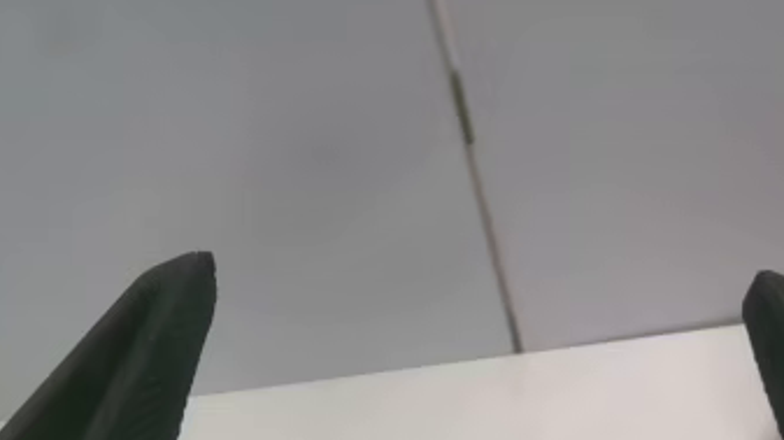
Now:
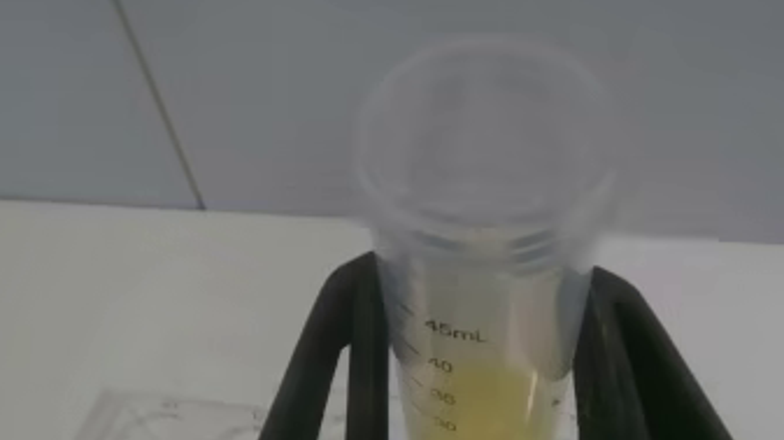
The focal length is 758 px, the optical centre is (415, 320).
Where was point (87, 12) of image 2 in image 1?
out of view
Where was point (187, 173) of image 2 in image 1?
out of view
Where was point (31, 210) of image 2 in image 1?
out of view
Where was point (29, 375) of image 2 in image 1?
out of view
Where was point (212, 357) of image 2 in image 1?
out of view
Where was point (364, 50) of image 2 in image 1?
[45, 312]
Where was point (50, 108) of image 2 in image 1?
out of view
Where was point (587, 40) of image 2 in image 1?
hidden
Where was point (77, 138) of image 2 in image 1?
out of view
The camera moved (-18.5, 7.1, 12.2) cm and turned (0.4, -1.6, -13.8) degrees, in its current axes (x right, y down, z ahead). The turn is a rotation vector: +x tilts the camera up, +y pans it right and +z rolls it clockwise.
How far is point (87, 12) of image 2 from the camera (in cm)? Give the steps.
Same point in image 1: out of view, so can't triangulate
Depth ~ 36.7 cm
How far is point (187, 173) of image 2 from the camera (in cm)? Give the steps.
Same point in image 1: out of view, so can't triangulate
Depth ~ 42.9 cm
